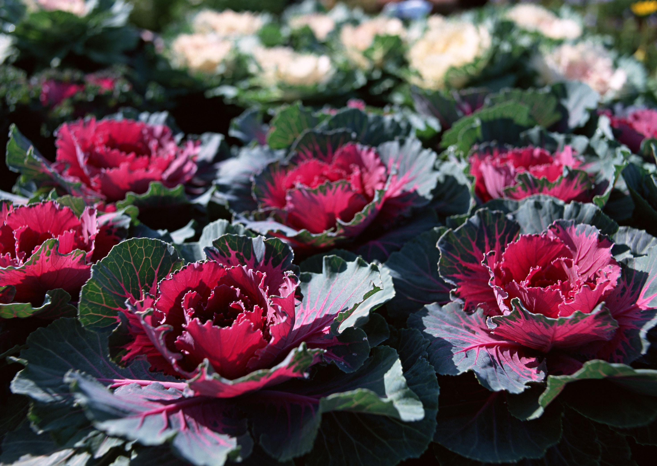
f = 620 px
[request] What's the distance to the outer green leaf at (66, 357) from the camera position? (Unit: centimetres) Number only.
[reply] 49.7
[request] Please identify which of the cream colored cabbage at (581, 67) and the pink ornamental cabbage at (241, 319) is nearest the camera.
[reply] pink ornamental cabbage
